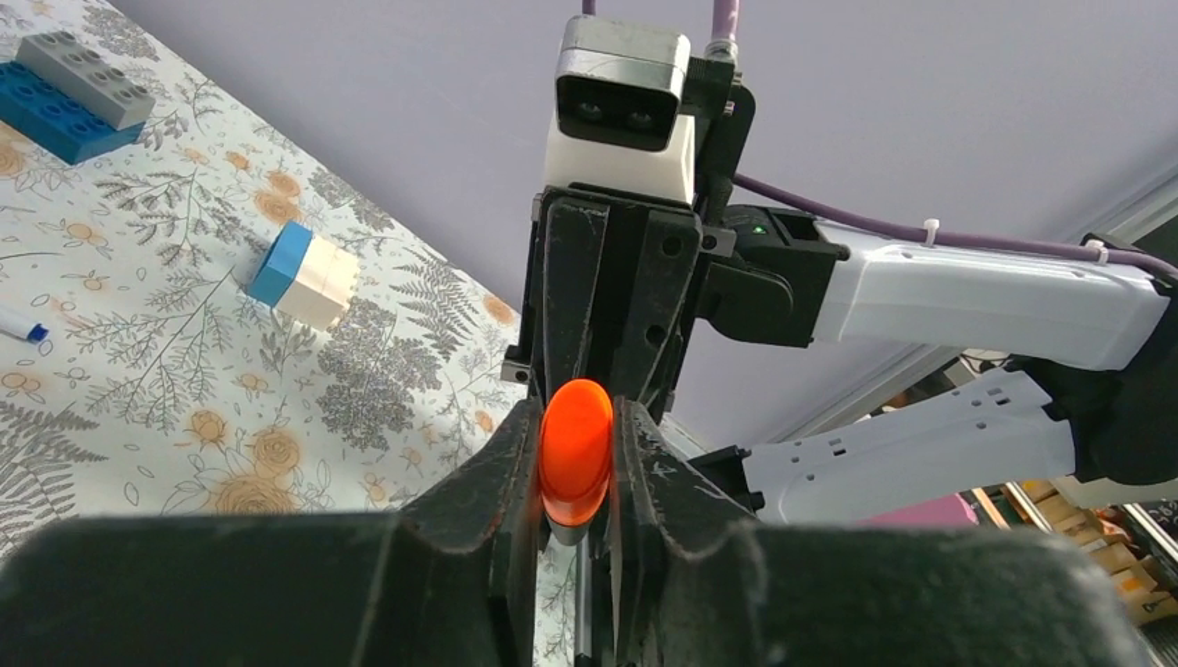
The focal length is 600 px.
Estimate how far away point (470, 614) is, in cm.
6.5
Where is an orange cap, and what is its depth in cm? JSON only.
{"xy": [578, 416], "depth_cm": 12.6}
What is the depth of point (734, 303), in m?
0.300
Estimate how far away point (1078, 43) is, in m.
0.568
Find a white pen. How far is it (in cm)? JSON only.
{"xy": [22, 327], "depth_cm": 29.2}
